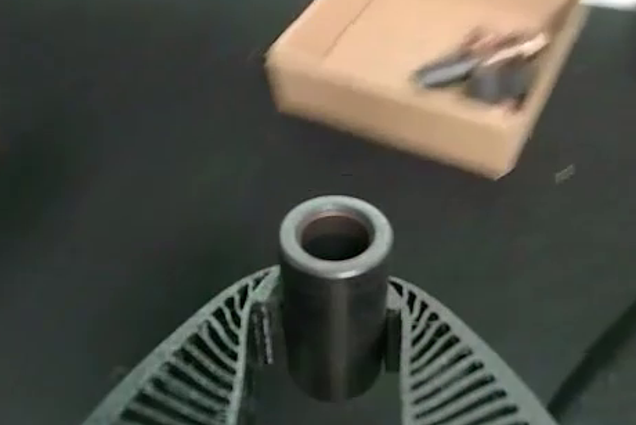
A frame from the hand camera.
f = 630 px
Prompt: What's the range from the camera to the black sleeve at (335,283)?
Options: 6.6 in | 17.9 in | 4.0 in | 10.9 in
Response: 4.0 in

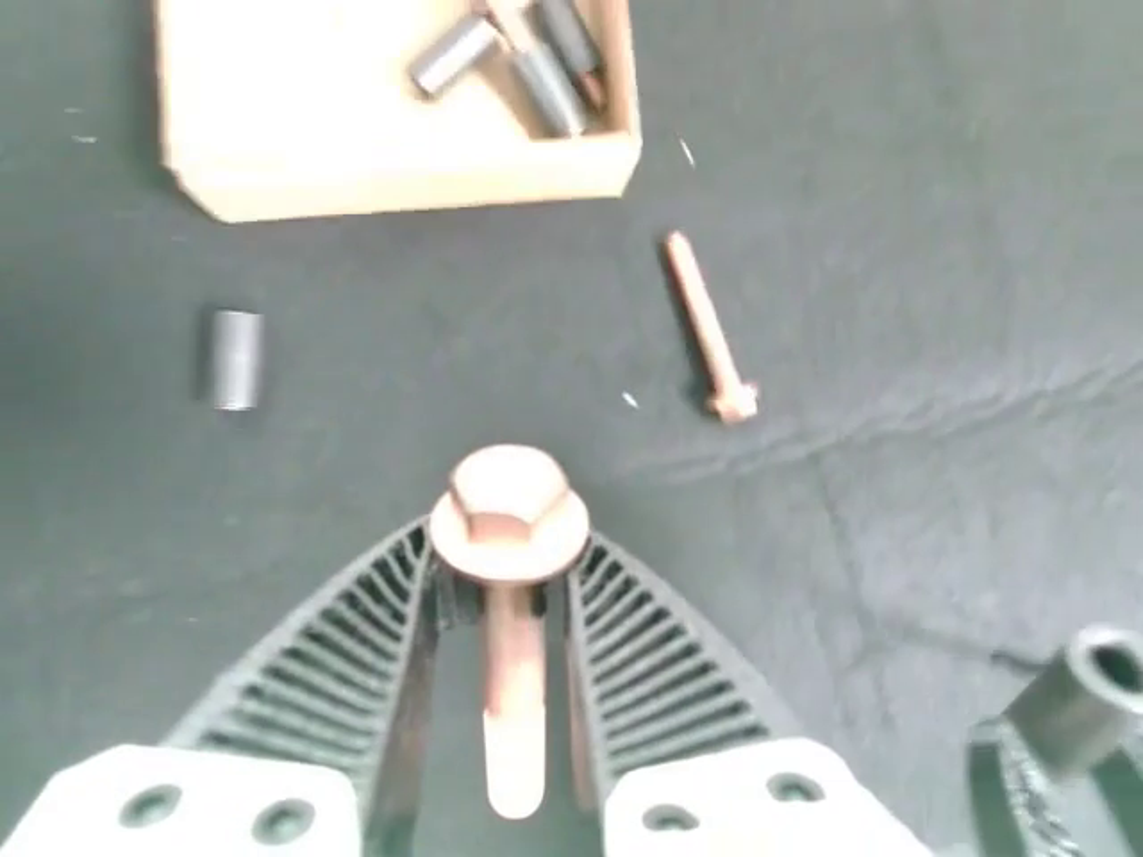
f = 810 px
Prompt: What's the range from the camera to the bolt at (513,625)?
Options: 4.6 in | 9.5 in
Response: 4.6 in

